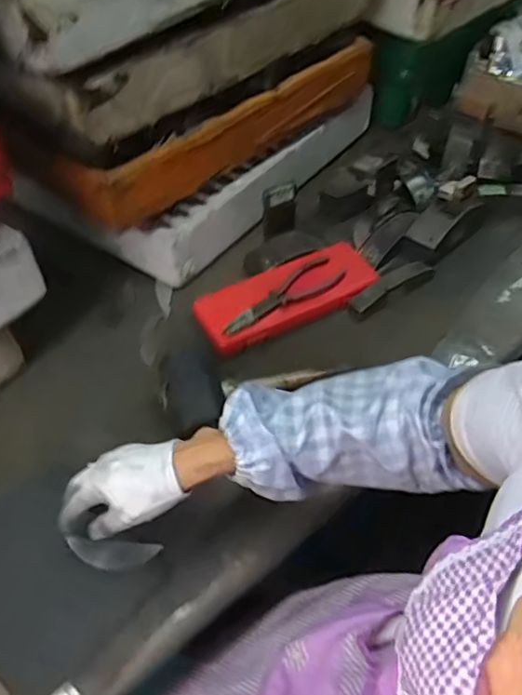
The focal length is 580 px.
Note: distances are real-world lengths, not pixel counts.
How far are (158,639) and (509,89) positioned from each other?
1.07 m

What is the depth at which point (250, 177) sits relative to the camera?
91.9 centimetres

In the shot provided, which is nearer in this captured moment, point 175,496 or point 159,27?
point 175,496

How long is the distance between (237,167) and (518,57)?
0.69 m

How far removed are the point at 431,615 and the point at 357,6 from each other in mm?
972

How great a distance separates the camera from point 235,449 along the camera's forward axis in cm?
49.2

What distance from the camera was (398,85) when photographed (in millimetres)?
1174

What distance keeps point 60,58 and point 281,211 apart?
14.21 inches

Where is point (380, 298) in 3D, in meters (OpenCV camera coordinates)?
(0.162, -0.065, 0.826)

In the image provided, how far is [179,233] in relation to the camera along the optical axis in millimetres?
841

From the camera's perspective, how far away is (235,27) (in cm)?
80.6

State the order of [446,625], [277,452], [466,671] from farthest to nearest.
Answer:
[277,452] > [446,625] > [466,671]

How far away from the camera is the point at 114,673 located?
536 mm

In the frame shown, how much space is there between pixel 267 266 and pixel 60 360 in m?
0.33

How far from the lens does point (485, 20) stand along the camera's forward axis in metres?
1.15

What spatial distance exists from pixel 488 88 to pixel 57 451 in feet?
3.16

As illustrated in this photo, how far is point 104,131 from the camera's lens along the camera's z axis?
2.365 ft

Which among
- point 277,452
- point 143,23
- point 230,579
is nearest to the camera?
point 277,452

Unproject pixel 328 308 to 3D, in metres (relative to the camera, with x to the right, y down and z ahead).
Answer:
(0.093, -0.052, 0.833)

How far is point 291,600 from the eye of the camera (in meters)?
0.69

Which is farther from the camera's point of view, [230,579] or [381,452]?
[230,579]

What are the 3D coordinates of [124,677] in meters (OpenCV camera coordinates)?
(-0.132, 0.319, 0.536)

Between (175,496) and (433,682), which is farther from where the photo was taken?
(175,496)
